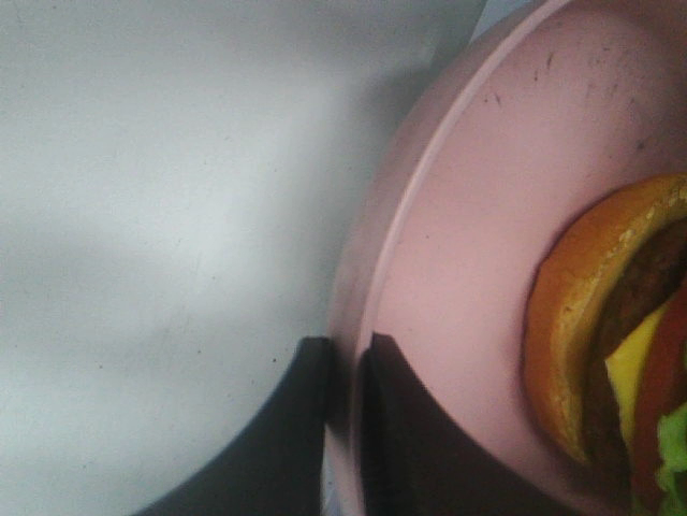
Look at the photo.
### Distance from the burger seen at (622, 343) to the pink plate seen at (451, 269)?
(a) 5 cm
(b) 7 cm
a

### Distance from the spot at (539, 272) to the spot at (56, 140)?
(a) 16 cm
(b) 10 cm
a

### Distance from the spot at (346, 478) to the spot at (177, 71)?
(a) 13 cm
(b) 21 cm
a

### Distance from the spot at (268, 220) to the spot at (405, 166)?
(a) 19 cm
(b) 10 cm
b

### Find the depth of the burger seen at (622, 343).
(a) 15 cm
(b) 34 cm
a

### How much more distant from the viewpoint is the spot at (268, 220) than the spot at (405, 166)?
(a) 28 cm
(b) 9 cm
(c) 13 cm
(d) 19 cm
b

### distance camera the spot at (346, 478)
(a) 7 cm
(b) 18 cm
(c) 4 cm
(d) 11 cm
d

